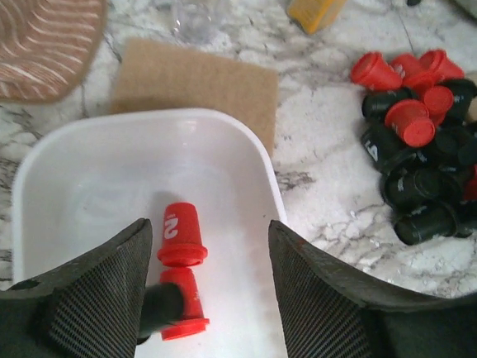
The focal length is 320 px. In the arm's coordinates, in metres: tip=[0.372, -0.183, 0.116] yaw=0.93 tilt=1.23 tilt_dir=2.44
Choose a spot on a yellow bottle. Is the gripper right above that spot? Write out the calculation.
Yellow bottle: pixel (314, 7)
Where the gripper would land: (185, 249)
Offset right in the image: about 0.124 m
Offset up in the image: about 0.248 m
Image right, in the arm's axes = (cos(yaw), sin(yaw)) = (cos(0.93), sin(0.93)) = (0.598, 0.802)
Image up, in the arm's axes = (-sin(yaw), cos(yaw)) = (-0.802, 0.598)
Move = offset right * image right + offset up * image up = 0.124 * (0.598, 0.802) + 0.248 * (-0.802, 0.598) = (-0.125, 0.248) m
Goal = tip + move = (0.372, -0.183) + (-0.125, 0.248) = (0.247, 0.065) m
Length of the move = sqrt((-0.125)^2 + 0.248^2) = 0.278 m
Lined up (within 0.02 m)? 0.278 >= 0.02, so no
